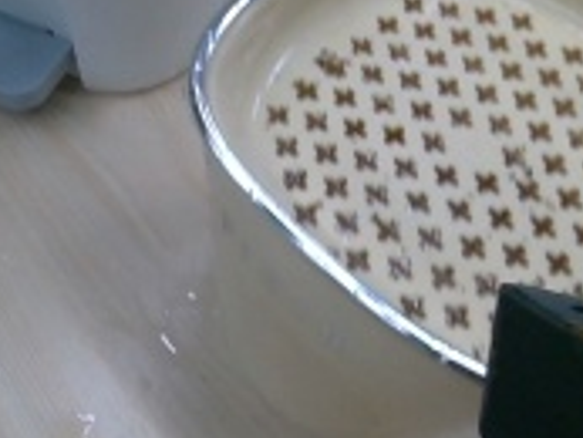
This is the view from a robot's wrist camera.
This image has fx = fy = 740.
The camera is separated from the spot at (224, 106) by 20cm.
Seen from the camera, the spot at (183, 160) lies at a depth of 33cm.
From the camera's viewpoint, the closer of the spot at (237, 207) and the spot at (79, 308) is the spot at (237, 207).
The camera is separated from the spot at (500, 106) by 23cm.
The estimated depth of the spot at (534, 254) from the camera is 21cm.
The spot at (564, 277) is at a depth of 21cm.
